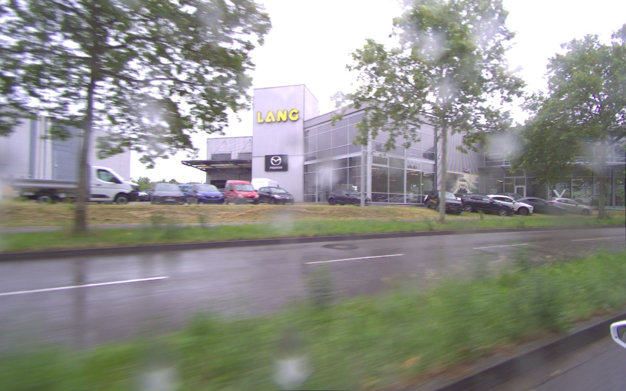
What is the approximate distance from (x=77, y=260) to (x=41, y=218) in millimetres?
7837

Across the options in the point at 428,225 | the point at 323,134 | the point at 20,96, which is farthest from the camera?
the point at 323,134

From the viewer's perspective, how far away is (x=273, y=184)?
35.1 meters

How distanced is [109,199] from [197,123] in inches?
330

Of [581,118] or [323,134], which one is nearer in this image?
[581,118]

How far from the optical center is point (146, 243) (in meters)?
8.48

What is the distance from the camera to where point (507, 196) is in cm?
2947

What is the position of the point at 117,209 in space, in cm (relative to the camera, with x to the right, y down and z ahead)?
(-951, 54, 1541)

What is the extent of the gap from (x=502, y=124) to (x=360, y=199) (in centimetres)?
1099

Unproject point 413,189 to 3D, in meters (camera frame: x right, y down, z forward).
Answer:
(11.09, -0.87, 36.38)

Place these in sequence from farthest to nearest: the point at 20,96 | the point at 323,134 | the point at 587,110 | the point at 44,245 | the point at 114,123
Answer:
1. the point at 323,134
2. the point at 587,110
3. the point at 114,123
4. the point at 20,96
5. the point at 44,245

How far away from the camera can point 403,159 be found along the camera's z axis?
3330 cm

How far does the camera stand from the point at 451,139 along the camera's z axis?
38.7 metres

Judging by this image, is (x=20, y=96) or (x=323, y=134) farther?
(x=323, y=134)

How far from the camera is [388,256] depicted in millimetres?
8053

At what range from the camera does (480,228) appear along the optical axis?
15.2 m

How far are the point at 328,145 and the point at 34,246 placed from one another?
29.0m

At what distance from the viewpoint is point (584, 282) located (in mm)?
4727

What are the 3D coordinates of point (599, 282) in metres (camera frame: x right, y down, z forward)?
(4.00, 1.14, 4.52)

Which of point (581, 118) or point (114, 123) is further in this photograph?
point (581, 118)

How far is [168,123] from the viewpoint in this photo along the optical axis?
12.2 m

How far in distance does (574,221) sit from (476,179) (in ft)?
79.5

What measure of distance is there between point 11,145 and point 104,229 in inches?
1512
